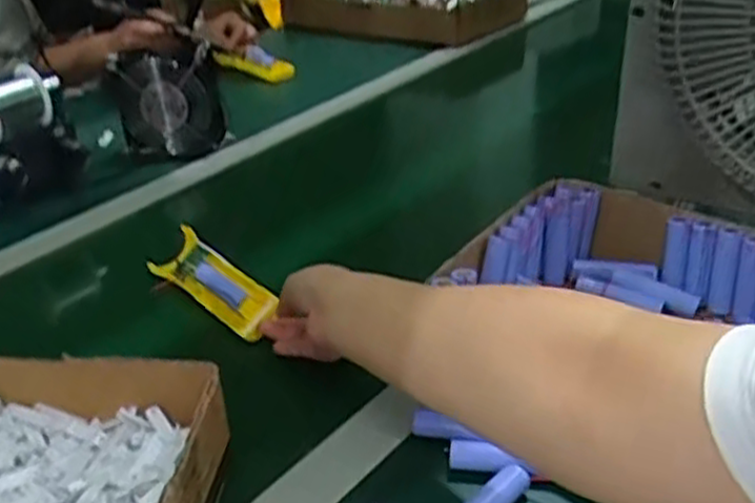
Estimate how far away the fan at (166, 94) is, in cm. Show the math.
Edge pixels: (106, 88), (218, 89)
True span ≈ 13.8 cm
Span in the image = √((218 − 106)² + (89 − 88)²) = 112 px
Focal length ≈ 800 px
Depth = focal length × true span / span in the image = 800 × 13.8 / 112 = 98.6 cm
